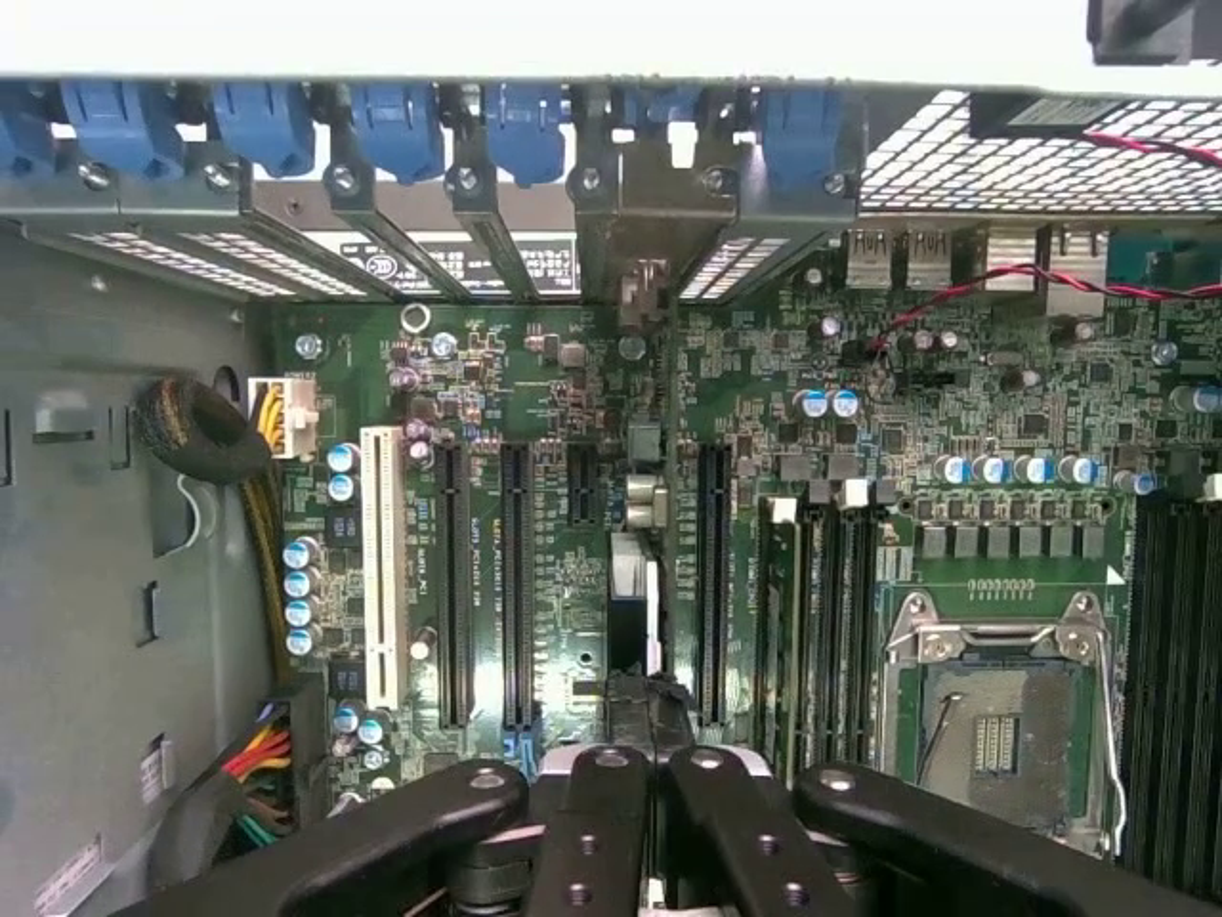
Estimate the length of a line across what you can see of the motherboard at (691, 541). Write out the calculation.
Real size ≈ 27.5 cm
Edge pixels: (284, 510), (1133, 575)
Size in pixels = √((1133 - 284)² + (575 - 510)²) = 851 px
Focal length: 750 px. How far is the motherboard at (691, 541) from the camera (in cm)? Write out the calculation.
Depth = focal length · real size / size in pixels = 750 · 27.5 / 851 = 24.2 cm
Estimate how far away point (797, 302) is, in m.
0.234
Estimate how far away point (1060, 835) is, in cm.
24.9
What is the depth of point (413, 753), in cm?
24.3
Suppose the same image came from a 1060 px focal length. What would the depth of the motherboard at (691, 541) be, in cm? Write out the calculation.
Depth = focal length · real size / size in pixels = 1060 · 27.5 / 851 = 34.3 cm
